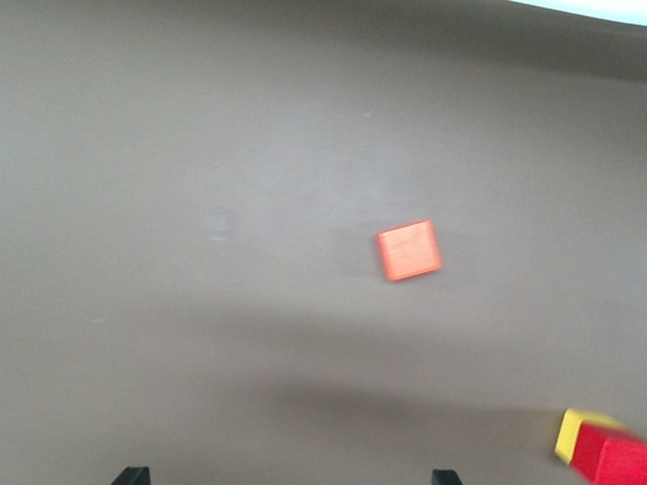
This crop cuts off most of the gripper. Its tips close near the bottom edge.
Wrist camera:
**Question:** remaining TCP advance to the red block at 618,460?
**Answer:** 259 millimeters.

**Question:** What's the distance from the claw tips to the yellow cube?
**Answer:** 438 millimeters.

**Question:** to reach the red block at 618,460 do the jaws go right? (yes/no)
**Answer:** Yes.

